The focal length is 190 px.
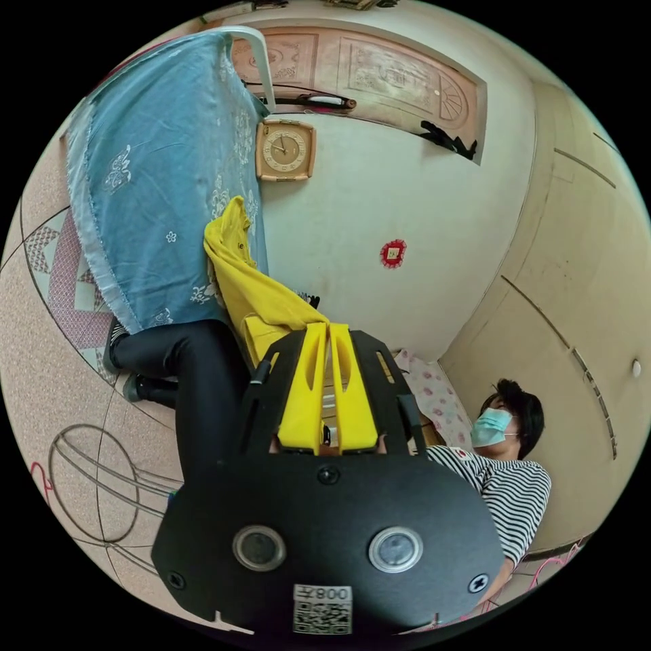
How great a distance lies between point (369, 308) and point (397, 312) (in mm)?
393

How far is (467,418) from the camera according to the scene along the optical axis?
2.203 metres

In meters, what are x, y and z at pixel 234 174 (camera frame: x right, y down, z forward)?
(-0.349, -0.586, 0.523)

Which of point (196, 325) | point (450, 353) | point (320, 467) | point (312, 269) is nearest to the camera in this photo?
point (320, 467)

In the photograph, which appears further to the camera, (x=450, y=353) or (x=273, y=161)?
(x=450, y=353)

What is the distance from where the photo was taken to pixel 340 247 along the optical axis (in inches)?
60.23

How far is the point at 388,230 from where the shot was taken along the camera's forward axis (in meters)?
1.474

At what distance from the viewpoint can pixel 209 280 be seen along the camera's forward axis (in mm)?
426

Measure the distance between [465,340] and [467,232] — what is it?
6.209 feet

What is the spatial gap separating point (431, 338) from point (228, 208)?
3.064m

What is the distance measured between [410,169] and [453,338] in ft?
9.223

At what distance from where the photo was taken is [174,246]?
1.049 ft

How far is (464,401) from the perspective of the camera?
2.576 m

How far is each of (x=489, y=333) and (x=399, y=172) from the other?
255.4 centimetres

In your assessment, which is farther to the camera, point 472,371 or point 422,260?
point 472,371

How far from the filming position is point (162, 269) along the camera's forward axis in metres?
0.340

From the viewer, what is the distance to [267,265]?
1.458 m

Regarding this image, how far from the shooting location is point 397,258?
5.539ft

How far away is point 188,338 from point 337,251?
139.9cm

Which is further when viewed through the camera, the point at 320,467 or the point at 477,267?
the point at 477,267

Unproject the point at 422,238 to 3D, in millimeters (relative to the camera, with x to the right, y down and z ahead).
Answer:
(906, -877, 1568)

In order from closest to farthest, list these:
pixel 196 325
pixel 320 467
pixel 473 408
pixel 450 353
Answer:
pixel 320 467, pixel 196 325, pixel 473 408, pixel 450 353

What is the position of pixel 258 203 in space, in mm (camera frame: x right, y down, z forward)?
(-441, -808, 1008)
